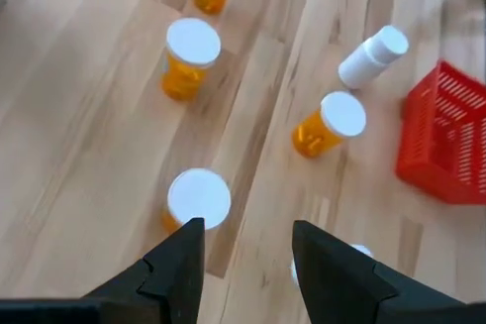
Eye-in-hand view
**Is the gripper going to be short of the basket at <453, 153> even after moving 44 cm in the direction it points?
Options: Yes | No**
No

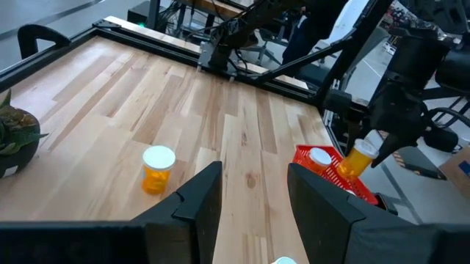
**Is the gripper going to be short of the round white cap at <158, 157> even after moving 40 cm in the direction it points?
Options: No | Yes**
No

